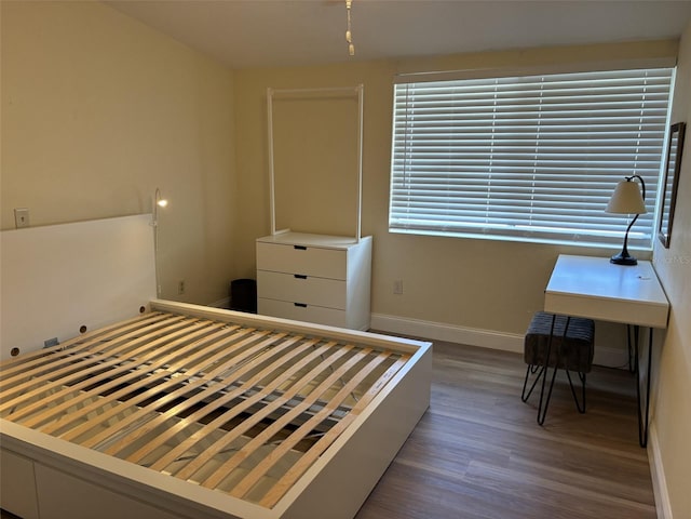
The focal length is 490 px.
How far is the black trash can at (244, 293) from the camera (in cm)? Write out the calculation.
Opposite edges: (243, 278), (243, 312)
Actual size: about 27.5 cm
Size in the image = 312 - 278 = 34 px
Distance = focal length * actual size / size in the image = 490 * 27.5 / 34 = 396.3 cm
